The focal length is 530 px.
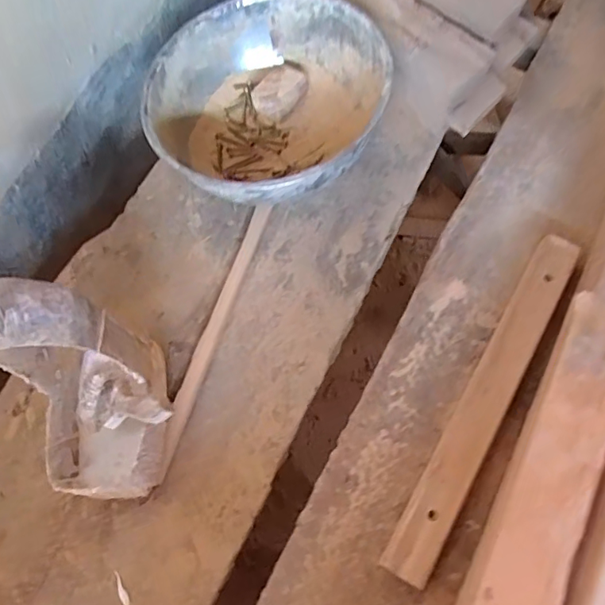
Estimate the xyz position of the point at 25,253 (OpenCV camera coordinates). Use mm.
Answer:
(-355, -62, 663)

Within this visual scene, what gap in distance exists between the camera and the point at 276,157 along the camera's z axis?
644 mm

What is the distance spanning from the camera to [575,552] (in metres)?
0.418

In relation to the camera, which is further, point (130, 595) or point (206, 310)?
point (206, 310)

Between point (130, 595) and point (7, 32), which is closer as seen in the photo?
point (130, 595)

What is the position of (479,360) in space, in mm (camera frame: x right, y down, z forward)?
(189, 63, 574)

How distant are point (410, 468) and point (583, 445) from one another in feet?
0.529

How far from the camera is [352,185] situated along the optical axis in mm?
659

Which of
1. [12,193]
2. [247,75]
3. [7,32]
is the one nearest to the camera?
[7,32]

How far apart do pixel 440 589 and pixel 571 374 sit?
0.236 m

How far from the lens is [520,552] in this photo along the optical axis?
1.374 feet

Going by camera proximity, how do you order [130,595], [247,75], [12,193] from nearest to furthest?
[130,595], [12,193], [247,75]

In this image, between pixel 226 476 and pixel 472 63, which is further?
pixel 472 63

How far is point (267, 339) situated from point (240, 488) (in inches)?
6.38

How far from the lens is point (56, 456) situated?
481 millimetres

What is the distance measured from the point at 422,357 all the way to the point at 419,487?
14.3 cm

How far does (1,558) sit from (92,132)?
0.518 m

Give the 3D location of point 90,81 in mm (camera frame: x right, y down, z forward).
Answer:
(-256, -266, 641)

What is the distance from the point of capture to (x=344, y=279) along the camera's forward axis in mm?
609

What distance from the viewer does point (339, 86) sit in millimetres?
662

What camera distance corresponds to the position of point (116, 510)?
1.687 feet

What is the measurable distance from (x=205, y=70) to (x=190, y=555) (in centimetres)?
55.2

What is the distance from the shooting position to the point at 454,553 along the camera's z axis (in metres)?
0.511
